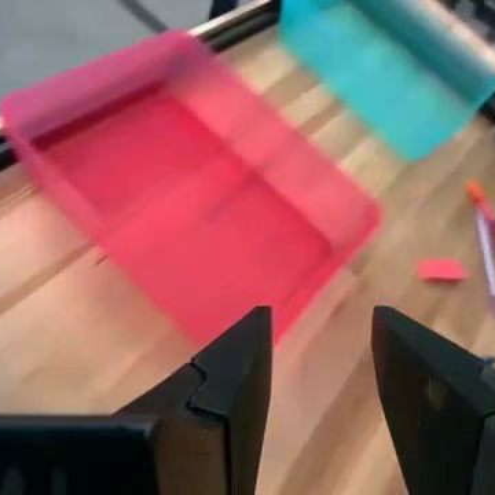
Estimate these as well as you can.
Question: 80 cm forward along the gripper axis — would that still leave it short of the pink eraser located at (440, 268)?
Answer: no

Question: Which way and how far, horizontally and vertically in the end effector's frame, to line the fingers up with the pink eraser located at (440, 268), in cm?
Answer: right 14.9 cm / down 12.2 cm

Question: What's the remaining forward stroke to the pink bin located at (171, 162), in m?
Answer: around 0.316 m

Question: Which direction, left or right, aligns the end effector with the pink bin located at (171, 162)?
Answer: left

